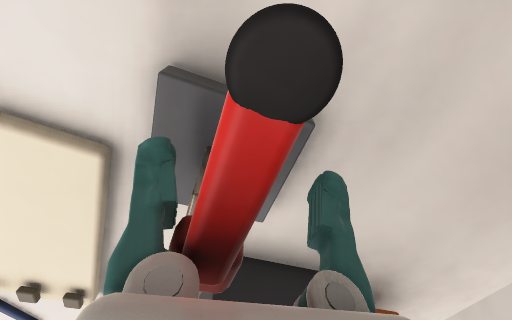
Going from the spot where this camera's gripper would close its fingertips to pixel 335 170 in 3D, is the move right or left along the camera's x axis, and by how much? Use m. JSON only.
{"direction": "right", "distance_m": 0.065}

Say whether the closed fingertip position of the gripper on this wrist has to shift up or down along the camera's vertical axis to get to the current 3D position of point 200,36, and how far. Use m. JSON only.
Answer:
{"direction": "up", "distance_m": 0.072}

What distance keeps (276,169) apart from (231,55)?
26mm

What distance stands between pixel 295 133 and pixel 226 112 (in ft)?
0.05

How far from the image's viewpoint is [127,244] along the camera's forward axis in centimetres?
6.5

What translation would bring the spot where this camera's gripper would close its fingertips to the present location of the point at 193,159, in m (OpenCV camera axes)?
(-0.035, -0.006, 0.021)

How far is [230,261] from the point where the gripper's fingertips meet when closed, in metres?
0.06

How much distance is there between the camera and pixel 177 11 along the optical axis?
0.12m

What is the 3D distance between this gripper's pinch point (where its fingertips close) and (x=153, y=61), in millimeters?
81

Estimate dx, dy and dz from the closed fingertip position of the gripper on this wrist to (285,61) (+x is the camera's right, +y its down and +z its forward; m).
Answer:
(0.010, -0.023, -0.083)

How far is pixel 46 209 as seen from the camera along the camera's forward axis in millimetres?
171

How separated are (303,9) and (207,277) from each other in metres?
0.08

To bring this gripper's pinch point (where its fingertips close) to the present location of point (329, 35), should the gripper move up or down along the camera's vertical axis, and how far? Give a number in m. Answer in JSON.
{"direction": "up", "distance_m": 0.026}

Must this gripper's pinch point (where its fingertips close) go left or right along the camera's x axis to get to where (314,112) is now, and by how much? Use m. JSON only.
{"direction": "right", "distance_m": 0.016}

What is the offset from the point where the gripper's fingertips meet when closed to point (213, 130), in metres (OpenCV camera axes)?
(-0.020, -0.023, 0.010)

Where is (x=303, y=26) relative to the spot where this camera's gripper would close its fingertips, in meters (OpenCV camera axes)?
(0.012, -0.027, -0.086)

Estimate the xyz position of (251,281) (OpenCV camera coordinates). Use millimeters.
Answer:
(-4, 113, 212)

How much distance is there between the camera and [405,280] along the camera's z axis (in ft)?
0.86

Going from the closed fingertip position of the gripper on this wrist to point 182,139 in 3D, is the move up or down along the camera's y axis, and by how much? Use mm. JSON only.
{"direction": "up", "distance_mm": 18}

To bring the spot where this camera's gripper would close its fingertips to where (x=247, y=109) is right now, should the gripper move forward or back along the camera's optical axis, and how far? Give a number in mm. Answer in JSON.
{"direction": "back", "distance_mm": 78}
